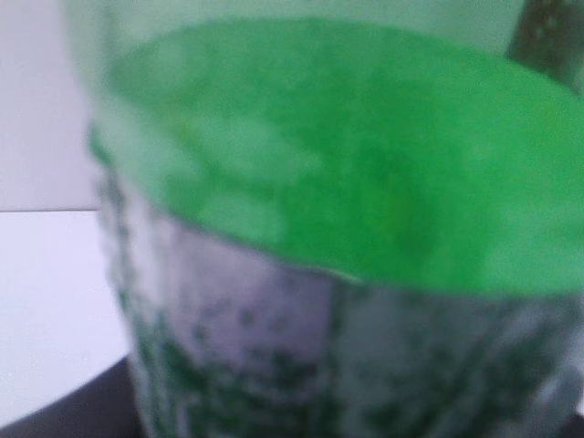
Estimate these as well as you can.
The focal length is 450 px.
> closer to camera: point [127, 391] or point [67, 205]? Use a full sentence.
Of point [127, 391] and point [67, 205], the lower depth value goes to point [127, 391].
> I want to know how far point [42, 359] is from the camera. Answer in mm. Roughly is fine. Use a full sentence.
The camera depth at point [42, 359] is 233 mm.
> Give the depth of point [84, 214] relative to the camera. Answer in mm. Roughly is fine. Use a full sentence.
The depth of point [84, 214] is 342 mm.
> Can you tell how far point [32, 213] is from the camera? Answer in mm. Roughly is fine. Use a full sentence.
Relative to the camera, point [32, 213] sits at a depth of 336 mm.
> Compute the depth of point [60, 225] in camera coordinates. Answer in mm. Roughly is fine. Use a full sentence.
In camera coordinates, point [60, 225] has a depth of 327 mm.
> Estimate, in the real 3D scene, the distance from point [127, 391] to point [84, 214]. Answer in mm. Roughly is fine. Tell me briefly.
Straight-line distance, point [127, 391] to point [84, 214]: 301 mm.
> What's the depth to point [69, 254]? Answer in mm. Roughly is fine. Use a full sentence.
The range from the camera to point [69, 254] is 303 mm.
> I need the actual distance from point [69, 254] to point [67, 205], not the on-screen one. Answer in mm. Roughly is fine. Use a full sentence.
The Euclidean distance from point [69, 254] to point [67, 205] measures 56 mm.
